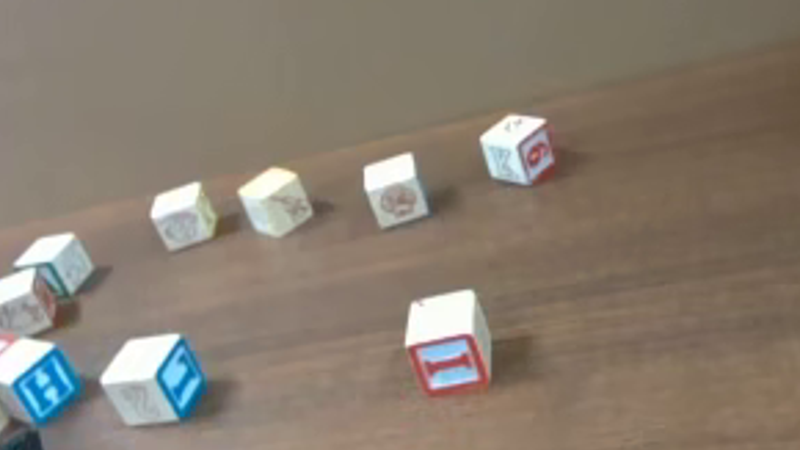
Width of the cube at (448, 343) greater than 1 cm?
Answer:
Yep.
At what distance from the camera does the cube at (448, 343) appear?
Answer:
Approx. 37.6 cm.
how far away is the whitish block at (277, 202) from the camera in this shot
Answer:
Approx. 55.1 cm.
